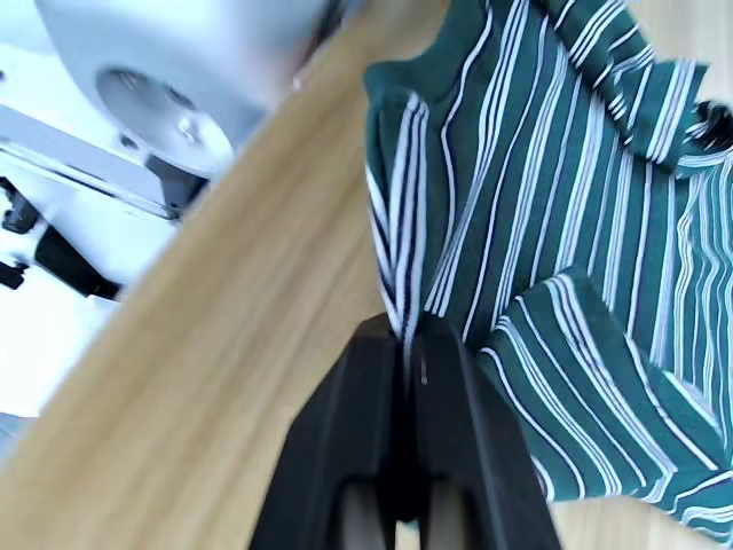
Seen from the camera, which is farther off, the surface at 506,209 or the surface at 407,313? surface at 506,209
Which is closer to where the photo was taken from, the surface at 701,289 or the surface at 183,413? surface at 183,413
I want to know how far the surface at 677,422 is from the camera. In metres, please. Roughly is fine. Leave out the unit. 0.18
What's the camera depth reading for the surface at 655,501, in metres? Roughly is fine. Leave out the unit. 0.18
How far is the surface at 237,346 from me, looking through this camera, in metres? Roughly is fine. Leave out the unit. 0.14
